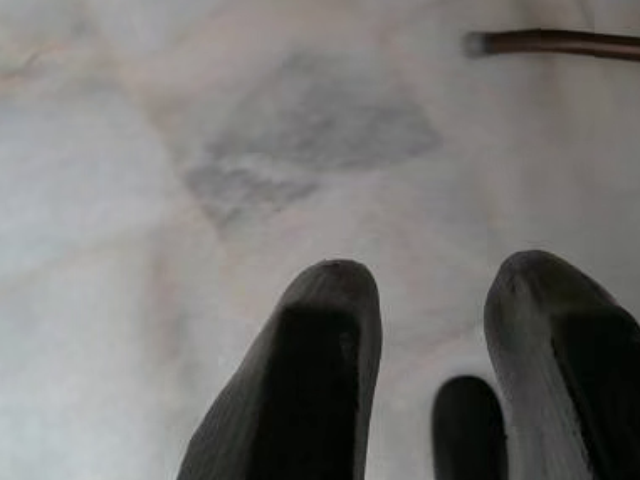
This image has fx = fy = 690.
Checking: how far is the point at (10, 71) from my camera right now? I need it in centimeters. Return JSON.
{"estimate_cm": 79.6}
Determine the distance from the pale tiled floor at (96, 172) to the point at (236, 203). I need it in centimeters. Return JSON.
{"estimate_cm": 15.5}
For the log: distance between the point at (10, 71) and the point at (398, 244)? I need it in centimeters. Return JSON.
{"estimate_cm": 47.9}
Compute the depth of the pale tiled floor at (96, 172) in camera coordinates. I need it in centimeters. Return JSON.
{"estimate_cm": 74.6}
